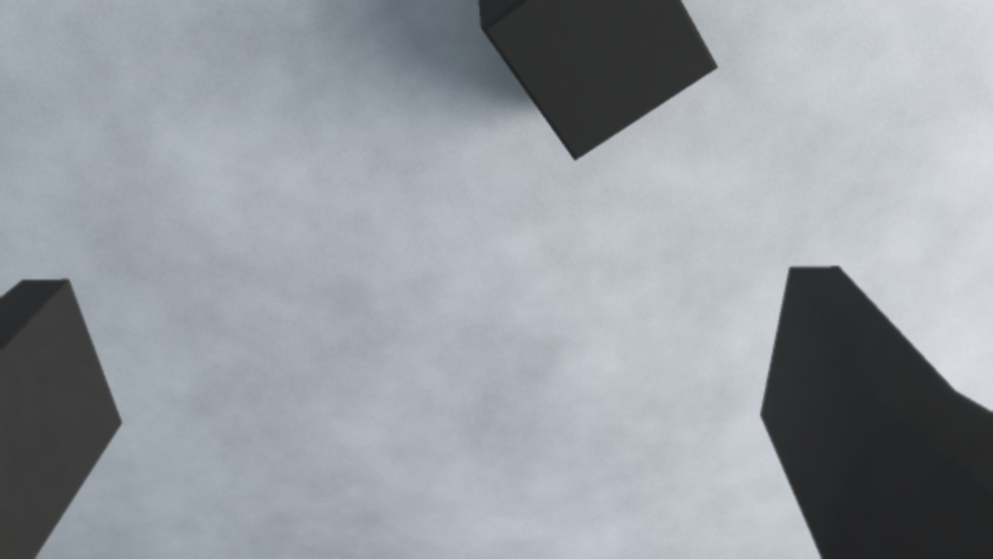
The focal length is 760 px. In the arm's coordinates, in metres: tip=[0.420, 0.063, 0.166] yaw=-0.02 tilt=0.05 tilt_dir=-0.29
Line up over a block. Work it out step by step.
Block: pixel (596, 59)
Spot straight below the gripper: (452, 2)
Offset right in the image ≈ 0.040 m
Offset up in the image ≈ -0.007 m
Image right, in the arm's axes = (cos(yaw), sin(yaw)) = (cos(-0.02), sin(-0.02)) = (1.000, -0.020)
Image up, in the arm's axes = (-sin(yaw), cos(yaw)) = (0.020, 1.000)
Move = offset right × image right + offset up × image up = 0.040 × (1.000, -0.020) + (-0.007) × (0.020, 1.000) = (0.040, -0.008) m
Target = tip + move = (0.420, 0.063) + (0.040, -0.008) = (0.460, 0.055) m
Length of the move = √(0.040² + (-0.008)²) = 0.041 m
Lined up to begin with (within 0.02 m)? 0.041 ≥ 0.02, so no
